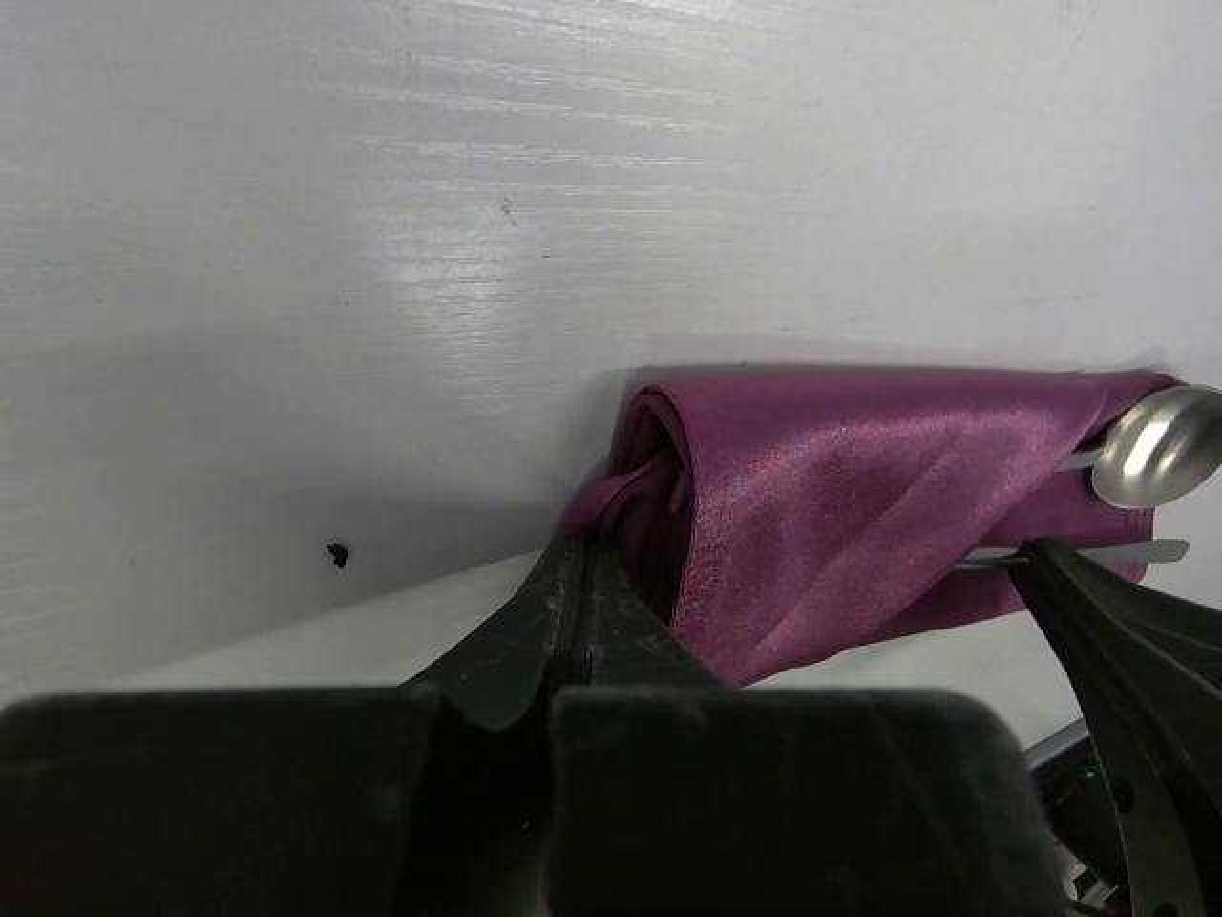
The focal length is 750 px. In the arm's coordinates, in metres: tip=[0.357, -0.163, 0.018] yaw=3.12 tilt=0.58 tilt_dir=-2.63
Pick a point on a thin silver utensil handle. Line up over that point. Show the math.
Thin silver utensil handle: at (1121, 554)
Spot straight below the gripper: (575, 536)
Gap right in the image ~ 0.216 m
Gap up in the image ~ -0.087 m
Image right, in the arm's axes = (cos(yaw), sin(yaw)) = (cos(3.12), sin(3.12)) = (-1.000, 0.022)
Image up, in the arm's axes = (-sin(yaw), cos(yaw)) = (-0.022, -1.000)
Move = gap right * image right + gap up * image up = 0.216 * (-1.000, 0.022) + (-0.087) * (-0.022, -1.000) = (-0.214, 0.092) m
Target = tip + move = (0.357, -0.163) + (-0.214, 0.092) = (0.143, -0.071) m
Length of the move = sqrt((-0.214)**2 + 0.092**2) = 0.233 m
Lined up before moving (within 0.02 m)? 0.233 >= 0.02, so no
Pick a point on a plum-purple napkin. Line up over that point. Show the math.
Plum-purple napkin: at (791, 514)
Spot straight below the gripper: (575, 536)
Gap right in the image ~ 0.042 m
Gap up in the image ~ 0.000 m
Image right, in the arm's axes = (cos(yaw), sin(yaw)) = (cos(3.12), sin(3.12)) = (-1.000, 0.022)
Image up, in the arm's axes = (-sin(yaw), cos(yaw)) = (-0.022, -1.000)
Move = gap right * image right + gap up * image up = 0.042 * (-1.000, 0.022) + 0.000 * (-0.022, -1.000) = (-0.042, 0.001) m
Target = tip + move = (0.357, -0.163) + (-0.042, 0.001) = (0.315, -0.162) m
Length of the move = sqrt((-0.042)**2 + 0.001**2) = 0.042 m
Lined up before moving (within 0.02 m)? 0.042 >= 0.02, so no
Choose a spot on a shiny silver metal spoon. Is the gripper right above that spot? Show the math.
Shiny silver metal spoon: at (1159, 449)
Spot straight below the gripper: (575, 536)
Gap right in the image ~ 0.207 m
Gap up in the image ~ -0.038 m (as if seen from straight overhead; perspective puts the point's pixel above the landing spot)
Image right, in the arm's axes = (cos(yaw), sin(yaw)) = (cos(3.12), sin(3.12)) = (-1.000, 0.022)
Image up, in the arm's axes = (-sin(yaw), cos(yaw)) = (-0.022, -1.000)
Move = gap right * image right + gap up * image up = 0.207 * (-1.000, 0.022) + (-0.038) * (-0.022, -1.000) = (-0.206, 0.043) m
Target = tip + move = (0.357, -0.163) + (-0.206, 0.043) = (0.151, -0.120) m
Length of the move = sqrt((-0.206)**2 + 0.043**2) = 0.210 m
Lined up (within 0.02 m)? 0.210 >= 0.02, so no
